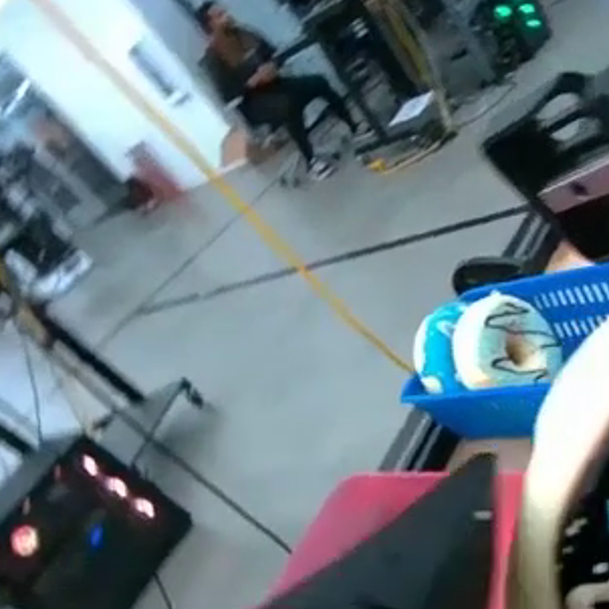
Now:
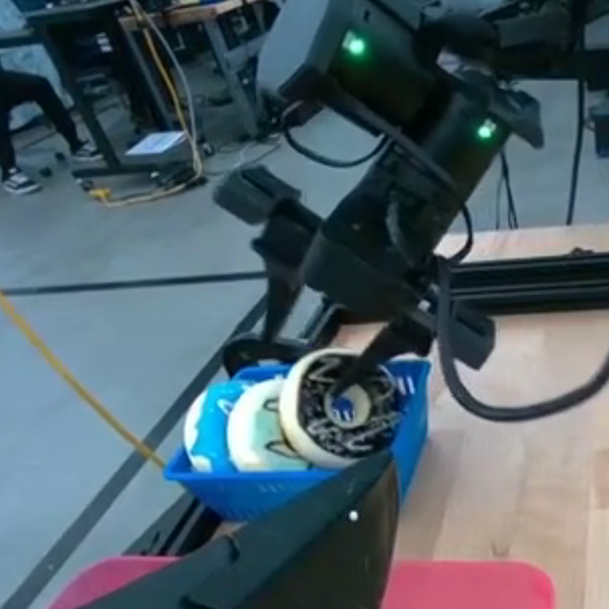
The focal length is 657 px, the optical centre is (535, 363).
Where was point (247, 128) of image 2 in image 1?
[482, 74]
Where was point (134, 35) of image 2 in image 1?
[379, 14]
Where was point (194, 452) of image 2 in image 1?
[425, 374]
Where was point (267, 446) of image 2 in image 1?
[492, 363]
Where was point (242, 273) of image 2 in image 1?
[496, 213]
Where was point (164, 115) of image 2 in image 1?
[413, 82]
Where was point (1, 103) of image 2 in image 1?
[297, 105]
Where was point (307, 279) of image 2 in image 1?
moved
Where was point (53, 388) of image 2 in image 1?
[363, 338]
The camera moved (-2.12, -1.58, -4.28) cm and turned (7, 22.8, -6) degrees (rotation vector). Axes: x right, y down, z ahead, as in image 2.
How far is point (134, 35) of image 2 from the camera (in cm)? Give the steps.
Same point in image 1: (379, 14)
Lens distortion: too large to triangulate
Estimated depth ≈ 369.3 cm
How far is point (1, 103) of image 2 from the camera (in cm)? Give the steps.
Same point in image 1: (297, 105)
Lens distortion: too large to triangulate
Estimated depth ≈ 372.0 cm
